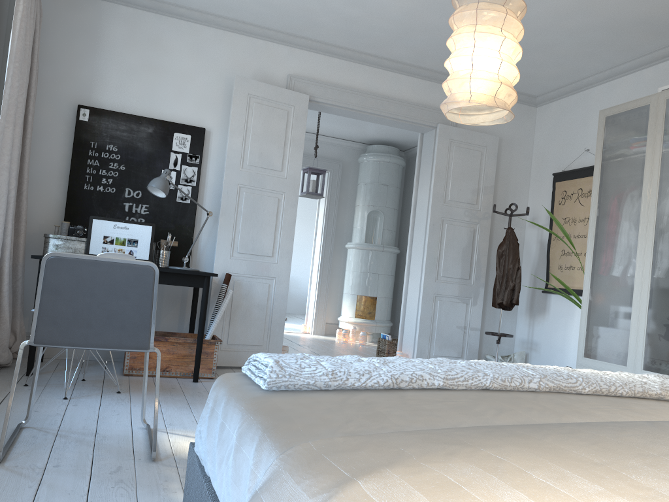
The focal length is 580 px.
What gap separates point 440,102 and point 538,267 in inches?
72.5

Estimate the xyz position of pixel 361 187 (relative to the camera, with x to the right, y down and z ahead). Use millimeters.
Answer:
(380, -1041, 8113)

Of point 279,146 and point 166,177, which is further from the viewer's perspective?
point 279,146

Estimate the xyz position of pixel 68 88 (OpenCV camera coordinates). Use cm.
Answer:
(-200, -131, 437)

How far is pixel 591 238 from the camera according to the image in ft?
13.1

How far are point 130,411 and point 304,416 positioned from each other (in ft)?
7.36

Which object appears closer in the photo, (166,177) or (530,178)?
(166,177)

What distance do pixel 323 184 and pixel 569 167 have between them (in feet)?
8.43

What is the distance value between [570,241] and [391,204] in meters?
3.79

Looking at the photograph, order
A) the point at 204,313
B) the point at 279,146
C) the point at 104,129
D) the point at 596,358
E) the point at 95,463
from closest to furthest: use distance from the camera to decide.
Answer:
the point at 95,463 < the point at 204,313 < the point at 104,129 < the point at 279,146 < the point at 596,358

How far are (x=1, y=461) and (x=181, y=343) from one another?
1938mm

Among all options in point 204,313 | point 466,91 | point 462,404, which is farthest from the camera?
point 204,313

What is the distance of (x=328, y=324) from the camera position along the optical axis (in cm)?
830

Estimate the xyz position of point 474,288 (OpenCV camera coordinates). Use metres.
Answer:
(1.34, 0.26, 5.52)

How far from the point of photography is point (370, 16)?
4.40m

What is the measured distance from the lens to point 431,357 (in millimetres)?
5376

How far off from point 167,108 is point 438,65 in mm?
2401

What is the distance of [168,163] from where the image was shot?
4.57m

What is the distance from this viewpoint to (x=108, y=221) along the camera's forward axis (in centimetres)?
411

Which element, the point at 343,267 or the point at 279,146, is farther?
the point at 343,267

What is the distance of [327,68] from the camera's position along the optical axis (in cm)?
509

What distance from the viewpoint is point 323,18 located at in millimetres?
4524

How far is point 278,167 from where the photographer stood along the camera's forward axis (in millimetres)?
4828
